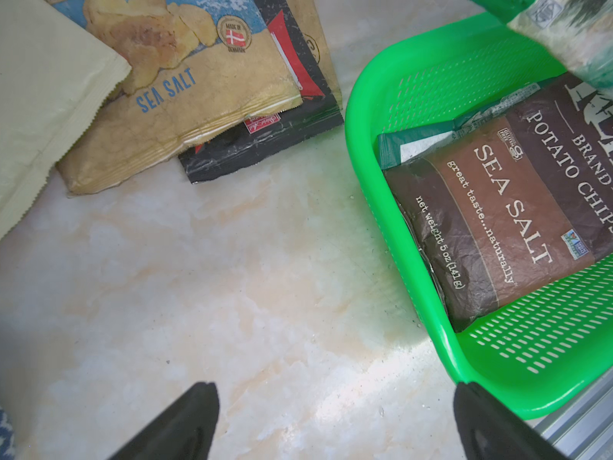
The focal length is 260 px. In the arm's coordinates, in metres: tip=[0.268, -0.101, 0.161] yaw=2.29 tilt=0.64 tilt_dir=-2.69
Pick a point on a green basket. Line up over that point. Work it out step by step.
Green basket: pixel (540, 347)
Where the gripper would land: (296, 324)
Error right in the image ≈ 0.195 m
Error up in the image ≈ -0.014 m
Image right, in the arm's axes = (cos(yaw), sin(yaw)) = (cos(2.29), sin(2.29)) = (-0.659, 0.752)
Image up, in the arm's axes = (-sin(yaw), cos(yaw)) = (-0.752, -0.659)
Move = error right * image right + error up * image up = 0.195 * (-0.659, 0.752) + (-0.014) * (-0.752, -0.659) = (-0.118, 0.156) m
New position = tip + move = (0.268, -0.101) + (-0.118, 0.156) = (0.150, 0.055) m
Distance to move = sqrt((-0.118)^2 + 0.156^2) = 0.196 m
Lined up before the move (within 0.02 m)? 0.196 >= 0.02, so no
